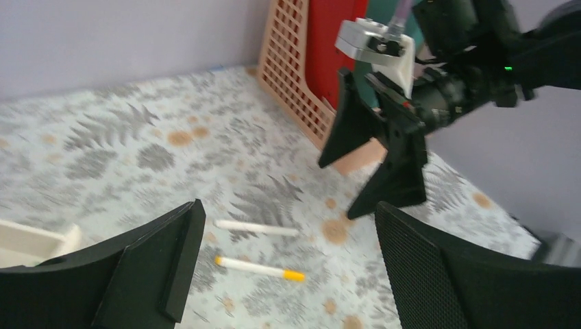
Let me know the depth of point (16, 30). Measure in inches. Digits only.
17.0
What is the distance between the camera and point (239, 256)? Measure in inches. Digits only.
16.2
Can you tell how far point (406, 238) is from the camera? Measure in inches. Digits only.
4.2
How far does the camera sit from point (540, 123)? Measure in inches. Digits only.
23.0
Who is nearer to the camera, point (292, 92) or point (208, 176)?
point (208, 176)
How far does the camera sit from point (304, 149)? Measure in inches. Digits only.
23.2
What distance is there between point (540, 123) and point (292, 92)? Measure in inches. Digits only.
19.8
